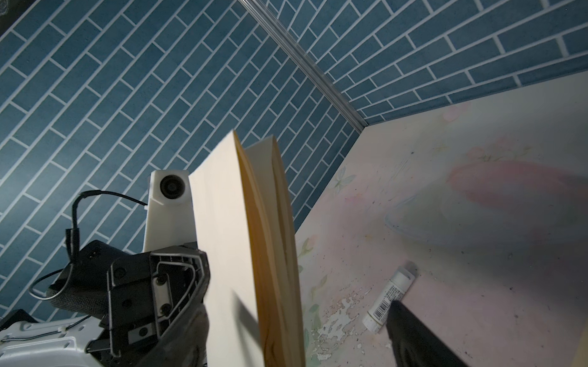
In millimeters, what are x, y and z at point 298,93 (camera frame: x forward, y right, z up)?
(732, 17, 281)

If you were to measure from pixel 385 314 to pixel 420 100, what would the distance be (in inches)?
19.74

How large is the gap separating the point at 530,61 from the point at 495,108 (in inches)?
3.00

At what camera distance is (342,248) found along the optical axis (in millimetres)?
476

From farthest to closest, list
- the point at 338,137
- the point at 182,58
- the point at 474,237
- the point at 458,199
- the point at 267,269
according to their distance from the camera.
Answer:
the point at 338,137, the point at 182,58, the point at 458,199, the point at 474,237, the point at 267,269

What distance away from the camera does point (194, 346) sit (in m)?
0.08

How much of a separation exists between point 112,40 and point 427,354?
2.652 ft

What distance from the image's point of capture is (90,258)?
0.716 feet

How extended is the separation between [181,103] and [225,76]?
0.483ft

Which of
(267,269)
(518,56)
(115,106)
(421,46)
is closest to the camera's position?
(267,269)

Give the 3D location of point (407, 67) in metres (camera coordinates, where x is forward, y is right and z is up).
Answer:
(0.515, 0.268, 0.256)

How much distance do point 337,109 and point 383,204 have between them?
43.5 centimetres

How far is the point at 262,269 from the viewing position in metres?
0.08

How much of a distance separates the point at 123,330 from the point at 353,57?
675mm

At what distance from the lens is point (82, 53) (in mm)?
543

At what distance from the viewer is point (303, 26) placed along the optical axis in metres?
0.62

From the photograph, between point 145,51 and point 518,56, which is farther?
point 145,51

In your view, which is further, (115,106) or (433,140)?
(115,106)

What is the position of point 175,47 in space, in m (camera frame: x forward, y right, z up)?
(0.609, -0.327, 0.352)

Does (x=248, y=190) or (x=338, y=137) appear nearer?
(x=248, y=190)

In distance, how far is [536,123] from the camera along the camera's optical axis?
31.4 centimetres

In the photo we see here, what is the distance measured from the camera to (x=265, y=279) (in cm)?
8.4

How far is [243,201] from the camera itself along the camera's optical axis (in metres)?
0.08
